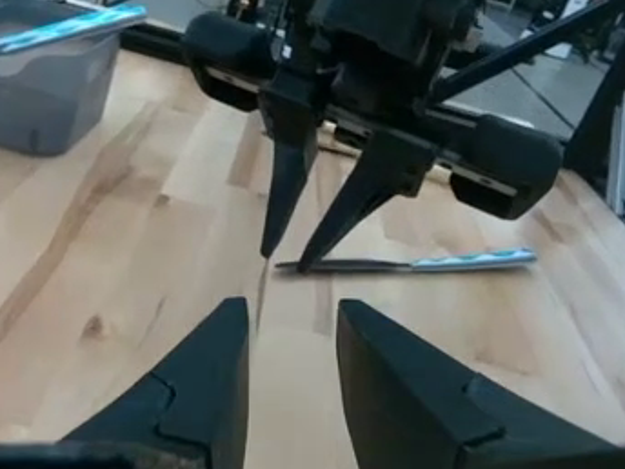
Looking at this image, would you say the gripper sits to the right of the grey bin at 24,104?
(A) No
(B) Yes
(B) Yes
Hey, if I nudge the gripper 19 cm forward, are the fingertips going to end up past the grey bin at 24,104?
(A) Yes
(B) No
(B) No
